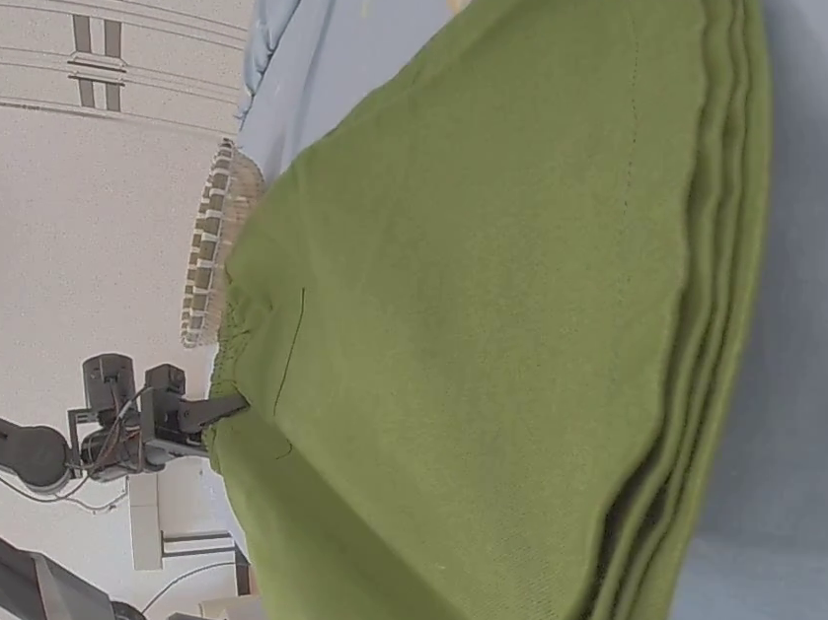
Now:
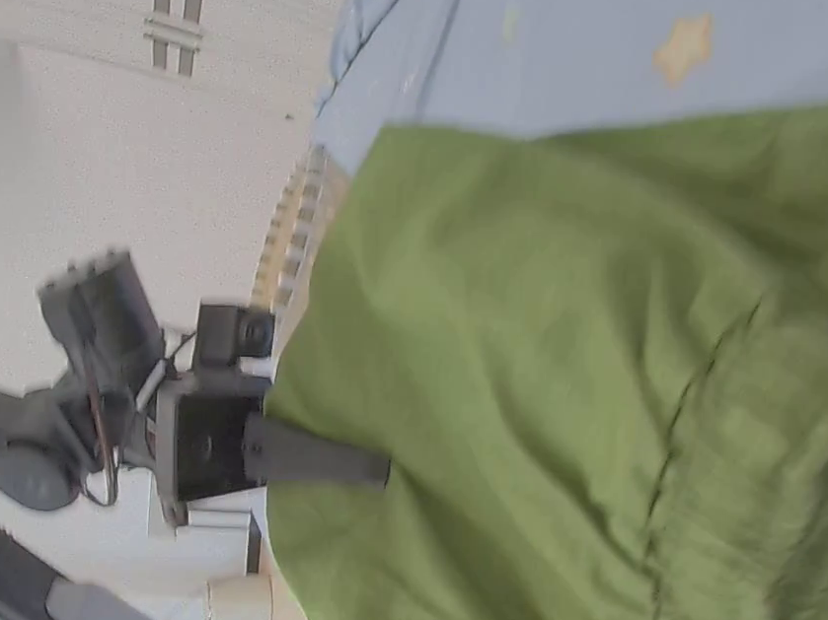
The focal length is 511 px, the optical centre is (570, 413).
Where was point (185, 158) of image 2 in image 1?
[122, 191]
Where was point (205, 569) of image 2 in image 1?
[197, 595]
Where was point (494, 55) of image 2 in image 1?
[355, 34]
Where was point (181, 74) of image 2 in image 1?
[109, 109]
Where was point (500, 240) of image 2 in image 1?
moved
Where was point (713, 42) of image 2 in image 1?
out of view
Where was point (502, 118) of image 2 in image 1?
[357, 83]
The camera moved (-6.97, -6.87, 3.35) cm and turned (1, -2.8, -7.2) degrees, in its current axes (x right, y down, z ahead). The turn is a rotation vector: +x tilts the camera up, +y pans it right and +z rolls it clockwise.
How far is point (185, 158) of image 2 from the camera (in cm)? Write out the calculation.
Same point in image 1: (122, 191)
Lens distortion: too large to triangulate
Depth by eye ~ 195.1 cm
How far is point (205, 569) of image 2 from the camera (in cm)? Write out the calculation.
Same point in image 1: (197, 595)
Lens distortion: too large to triangulate
Depth by eye ~ 289.7 cm
